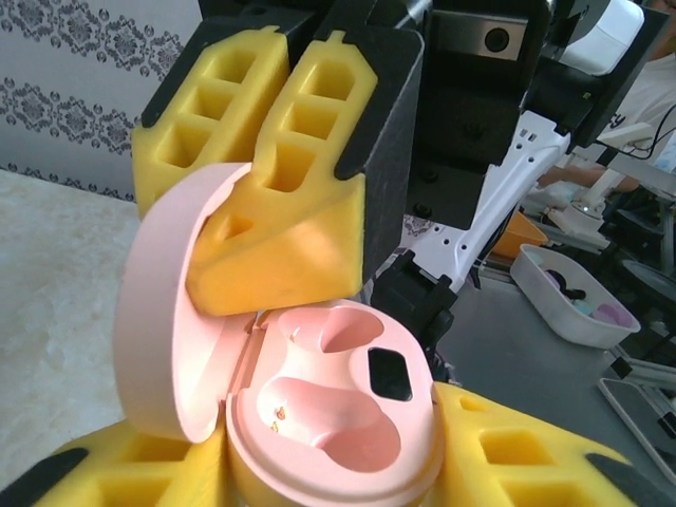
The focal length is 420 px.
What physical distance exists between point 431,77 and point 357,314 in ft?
0.238

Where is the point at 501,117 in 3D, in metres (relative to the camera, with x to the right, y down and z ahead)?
(0.047, -0.039, 0.115)

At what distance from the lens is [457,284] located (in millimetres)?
425

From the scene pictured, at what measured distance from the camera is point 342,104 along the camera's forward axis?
0.284 ft

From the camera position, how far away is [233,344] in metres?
0.087

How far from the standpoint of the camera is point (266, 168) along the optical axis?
0.085 meters

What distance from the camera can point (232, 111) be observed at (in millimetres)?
91

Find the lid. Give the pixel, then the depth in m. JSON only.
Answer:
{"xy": [158, 317], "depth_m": 0.060}

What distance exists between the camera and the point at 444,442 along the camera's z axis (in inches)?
2.78

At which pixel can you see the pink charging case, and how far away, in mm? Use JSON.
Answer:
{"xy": [338, 423], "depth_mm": 77}

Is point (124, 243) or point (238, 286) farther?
point (124, 243)

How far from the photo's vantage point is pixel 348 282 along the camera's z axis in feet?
0.307

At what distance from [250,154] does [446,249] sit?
1.178 ft

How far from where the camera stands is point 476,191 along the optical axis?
129mm

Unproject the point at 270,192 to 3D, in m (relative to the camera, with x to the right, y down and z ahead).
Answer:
(-0.012, -0.013, 0.081)

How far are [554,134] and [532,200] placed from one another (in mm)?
1001

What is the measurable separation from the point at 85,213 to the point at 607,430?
0.785 m

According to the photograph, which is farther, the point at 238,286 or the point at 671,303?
the point at 671,303

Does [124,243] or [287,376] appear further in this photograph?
[124,243]
